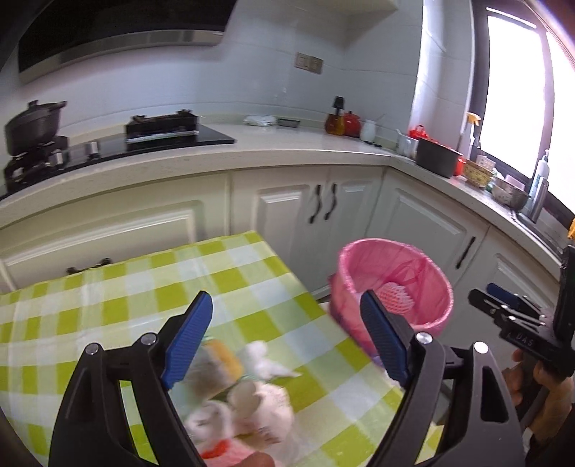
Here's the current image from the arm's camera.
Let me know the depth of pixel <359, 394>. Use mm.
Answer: approx. 240 mm
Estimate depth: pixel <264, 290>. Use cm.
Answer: approx. 39.3 cm
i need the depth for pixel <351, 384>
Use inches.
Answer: approx. 10.0 in
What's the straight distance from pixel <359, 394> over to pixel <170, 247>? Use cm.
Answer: approx. 47.5 cm
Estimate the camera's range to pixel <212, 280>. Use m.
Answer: approx. 0.391 m
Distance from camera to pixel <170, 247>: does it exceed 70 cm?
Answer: nope
